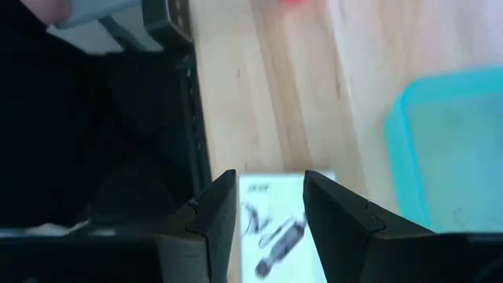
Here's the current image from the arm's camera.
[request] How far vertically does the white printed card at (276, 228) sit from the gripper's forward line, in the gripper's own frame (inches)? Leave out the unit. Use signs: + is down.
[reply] 3.9
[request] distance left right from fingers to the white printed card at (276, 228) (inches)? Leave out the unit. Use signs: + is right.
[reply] 0.5
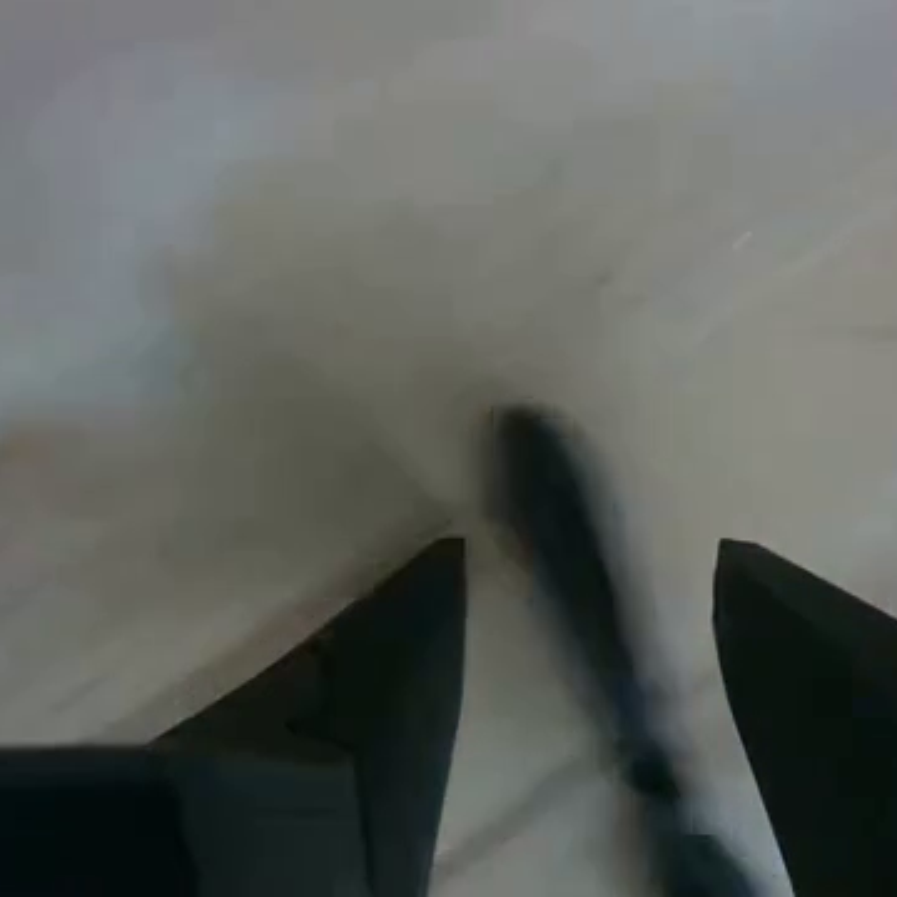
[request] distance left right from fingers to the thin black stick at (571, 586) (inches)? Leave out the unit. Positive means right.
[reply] -0.2
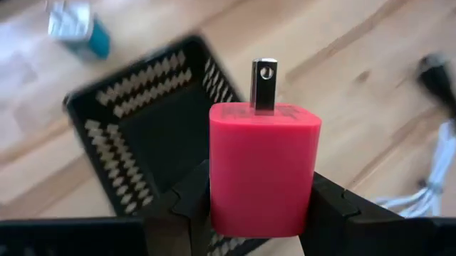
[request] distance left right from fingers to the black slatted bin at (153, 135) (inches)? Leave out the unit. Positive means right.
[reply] -3.7
